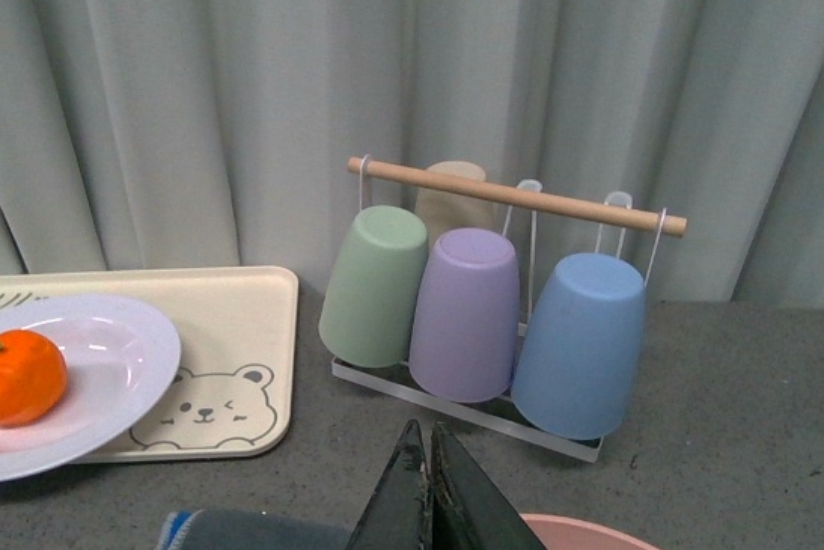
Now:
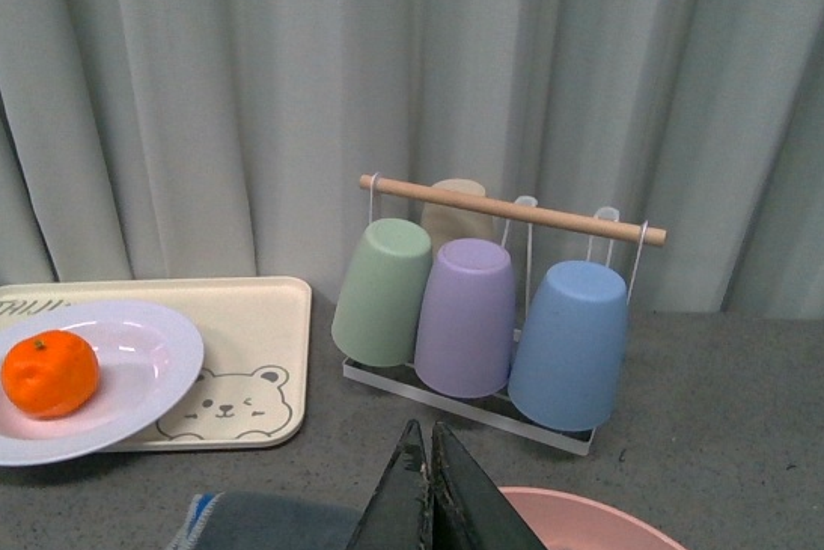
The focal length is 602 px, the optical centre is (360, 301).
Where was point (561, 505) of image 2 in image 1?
[576, 535]
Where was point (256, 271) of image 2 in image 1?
[239, 260]
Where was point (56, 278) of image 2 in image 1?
[24, 269]
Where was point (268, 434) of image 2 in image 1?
[251, 442]
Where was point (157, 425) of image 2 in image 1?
[130, 433]
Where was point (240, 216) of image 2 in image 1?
[220, 202]
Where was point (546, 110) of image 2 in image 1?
[549, 86]
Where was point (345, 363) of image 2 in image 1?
[334, 362]
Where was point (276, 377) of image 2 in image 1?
[260, 377]
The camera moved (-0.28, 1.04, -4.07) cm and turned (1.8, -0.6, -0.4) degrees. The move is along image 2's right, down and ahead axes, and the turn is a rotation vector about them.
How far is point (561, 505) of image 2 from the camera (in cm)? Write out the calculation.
In image 1: (576, 535)
Lens distortion: small
Without the rotation = (576, 535) rotated by (-1.8, 0.6, 0.4) degrees = (584, 560)
Disparity in y = 560 - 505 = 55 px
Pixels from centre = 560 - 301 = 259 px
Depth = (focal length × move down - pixels from centre × move ahead) / disparity = (602 × 1.04 - 259 × (-4.07)) / 55 = (626.08 - (-1054.13)) / 55 = 1680.21 / 55 = 30.5 cm
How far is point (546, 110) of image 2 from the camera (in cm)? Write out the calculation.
In image 1: (549, 86)
Lens distortion: small
Without the rotation = (549, 86) rotated by (-1.8, 0.6, 0.4) degrees = (555, 108)
Disparity in x = 555 - 546 = 9 px, too small to triangulate
Depth ≈ 60.7 cm
